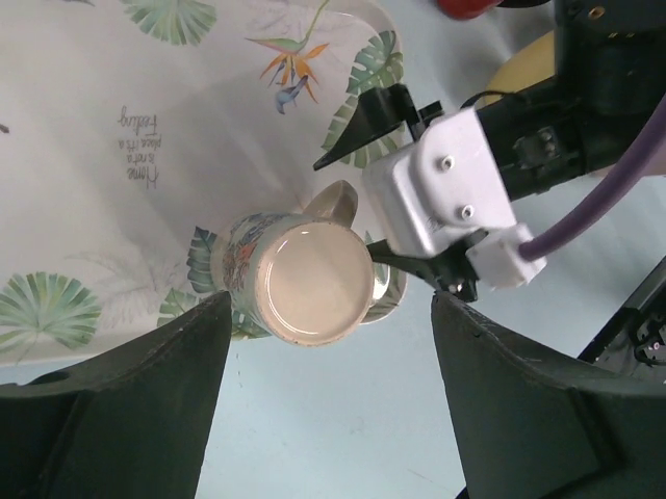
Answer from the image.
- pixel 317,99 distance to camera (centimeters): 37
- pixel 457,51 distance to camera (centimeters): 43
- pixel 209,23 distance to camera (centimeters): 34
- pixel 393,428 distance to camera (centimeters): 42
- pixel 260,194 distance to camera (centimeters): 36
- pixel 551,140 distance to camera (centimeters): 21
